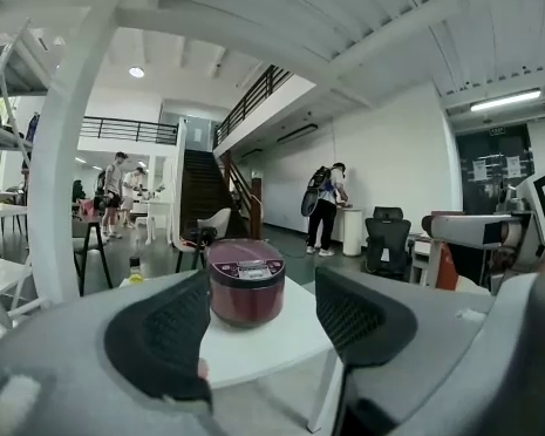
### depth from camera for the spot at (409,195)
225.8 centimeters

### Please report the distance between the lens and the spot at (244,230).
382.0 centimeters

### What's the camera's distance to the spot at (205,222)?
180.9 centimeters

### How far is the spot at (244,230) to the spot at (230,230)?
30.2 centimeters

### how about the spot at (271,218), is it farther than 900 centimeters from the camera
Nope

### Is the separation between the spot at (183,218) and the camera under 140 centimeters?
Nope

